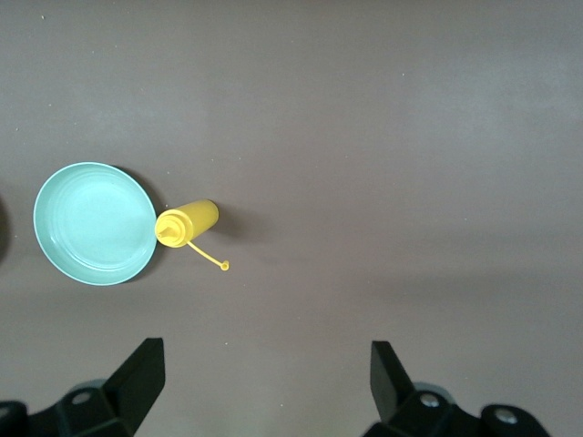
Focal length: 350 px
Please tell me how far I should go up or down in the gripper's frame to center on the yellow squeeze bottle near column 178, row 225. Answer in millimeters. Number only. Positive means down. -23
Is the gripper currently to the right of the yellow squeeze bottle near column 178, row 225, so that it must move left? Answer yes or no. Yes
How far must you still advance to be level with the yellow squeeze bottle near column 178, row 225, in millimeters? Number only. 263
